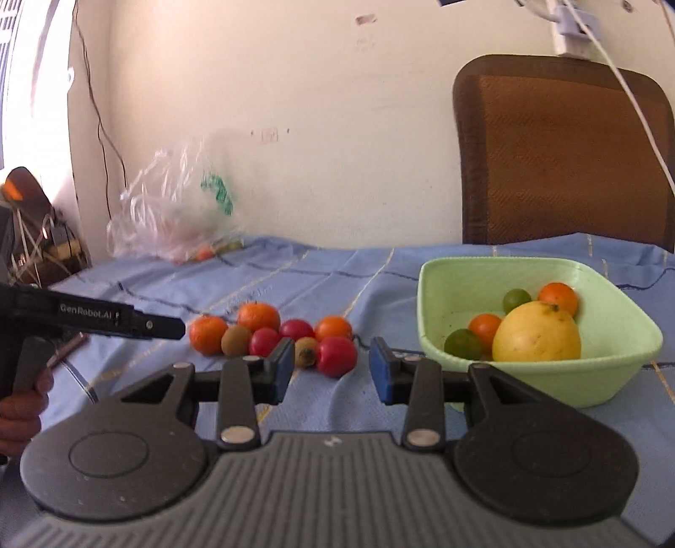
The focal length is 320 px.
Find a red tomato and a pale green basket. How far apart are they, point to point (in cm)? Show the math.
Red tomato: at (338, 354), depth: about 22.3 cm
Pale green basket: at (458, 288), depth: about 29.3 cm
Offset in the image plane: about 12.8 cm
Depth offset = 29.3 - 22.3 = 7.0 cm
Straight-line distance = sqrt(offset in the image plane^2 + depth offset^2) = sqrt(12.8^2 + 7.0^2) = 14.6 cm
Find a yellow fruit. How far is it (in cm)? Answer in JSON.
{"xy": [538, 331], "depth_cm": 15.7}
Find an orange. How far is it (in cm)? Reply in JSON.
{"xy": [207, 330], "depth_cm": 26.5}
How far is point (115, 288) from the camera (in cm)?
43.7
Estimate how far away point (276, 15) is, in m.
0.429
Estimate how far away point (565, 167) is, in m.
0.331
